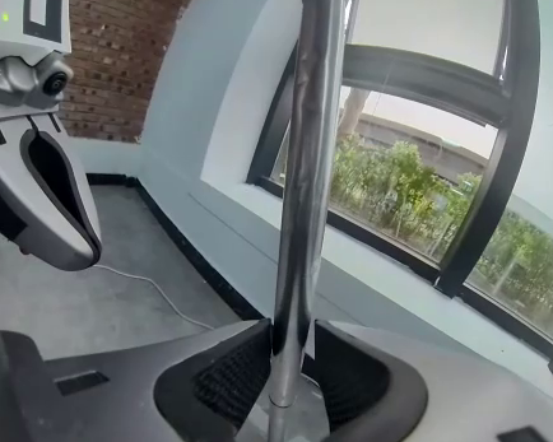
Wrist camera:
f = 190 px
**Question:** Guess how far point (x=241, y=204) is from the lens. Tell me briefly.
**Answer:** Seen from the camera, point (x=241, y=204) lies at a depth of 23.8 in.

**Question:** Guess how far point (x=260, y=172) is from the lens. Tell me briefly.
**Answer:** Seen from the camera, point (x=260, y=172) lies at a depth of 36.2 in.

**Question:** Guess how far point (x=196, y=236) is from the lens. Tell me briefly.
**Answer:** Seen from the camera, point (x=196, y=236) lies at a depth of 30.9 in.

**Question:** Guess how far point (x=203, y=64) is from the lens. Tell me briefly.
**Answer:** Seen from the camera, point (x=203, y=64) lies at a depth of 29.4 in.

